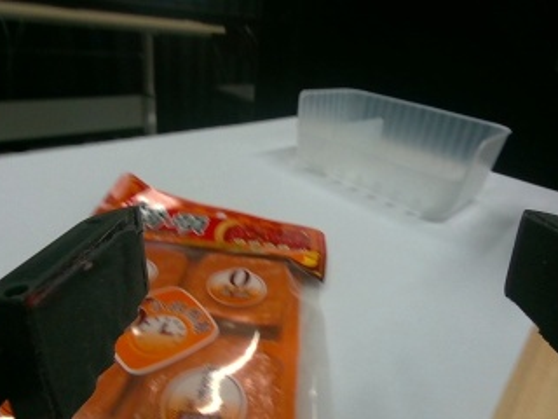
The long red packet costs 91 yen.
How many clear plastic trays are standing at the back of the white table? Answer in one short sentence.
There is one clear plastic tray.
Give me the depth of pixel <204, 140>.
22.2 inches
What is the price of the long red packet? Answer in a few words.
91 yen
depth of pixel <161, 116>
93.4 inches
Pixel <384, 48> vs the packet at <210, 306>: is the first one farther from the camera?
Yes
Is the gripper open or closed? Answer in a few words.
It is open.
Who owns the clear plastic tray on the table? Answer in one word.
Unknown
